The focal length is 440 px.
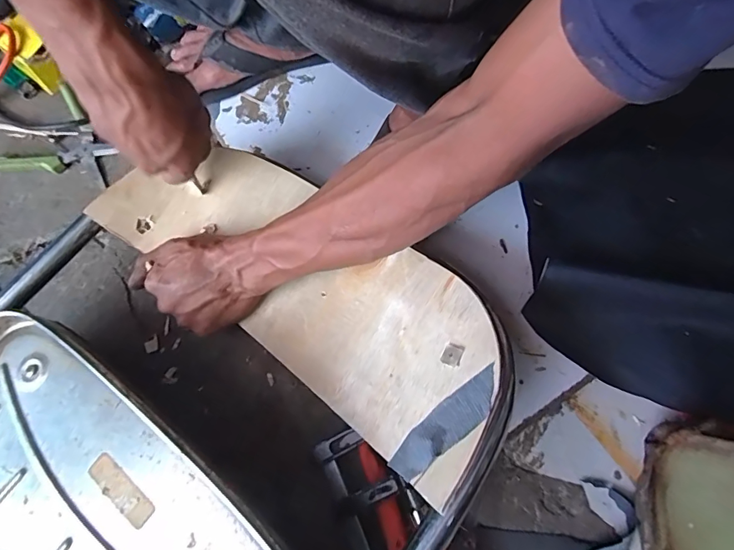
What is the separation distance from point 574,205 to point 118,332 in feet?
1.59

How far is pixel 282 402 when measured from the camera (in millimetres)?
423

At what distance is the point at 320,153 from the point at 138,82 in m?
0.23

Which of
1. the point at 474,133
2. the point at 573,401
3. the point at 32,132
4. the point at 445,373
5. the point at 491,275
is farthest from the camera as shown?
the point at 32,132

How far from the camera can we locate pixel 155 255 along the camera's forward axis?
0.42m

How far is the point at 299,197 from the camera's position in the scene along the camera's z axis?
45.1cm

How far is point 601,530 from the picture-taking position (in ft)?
1.19

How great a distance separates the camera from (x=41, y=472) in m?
0.34

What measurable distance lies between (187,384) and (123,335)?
0.287ft

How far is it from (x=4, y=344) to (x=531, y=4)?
0.47 metres

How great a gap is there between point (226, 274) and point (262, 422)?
14.2cm

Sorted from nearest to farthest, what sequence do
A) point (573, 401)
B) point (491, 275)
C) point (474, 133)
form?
1. point (474, 133)
2. point (573, 401)
3. point (491, 275)

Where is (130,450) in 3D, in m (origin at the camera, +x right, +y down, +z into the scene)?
(-0.183, 0.136, 0.343)

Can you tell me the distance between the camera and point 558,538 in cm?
36.5

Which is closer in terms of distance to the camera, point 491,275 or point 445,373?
point 445,373

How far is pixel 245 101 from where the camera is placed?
1.794 ft

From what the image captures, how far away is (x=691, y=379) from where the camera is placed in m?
0.39

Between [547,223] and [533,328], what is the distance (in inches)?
4.40

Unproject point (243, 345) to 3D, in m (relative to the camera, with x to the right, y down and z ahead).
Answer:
(-0.126, 0.072, 0.451)

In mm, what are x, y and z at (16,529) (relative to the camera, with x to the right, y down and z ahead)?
(-263, 190, 332)

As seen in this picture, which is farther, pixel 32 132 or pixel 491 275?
pixel 32 132

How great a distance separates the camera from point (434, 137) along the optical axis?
0.885 feet

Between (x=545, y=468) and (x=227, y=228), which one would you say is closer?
(x=545, y=468)
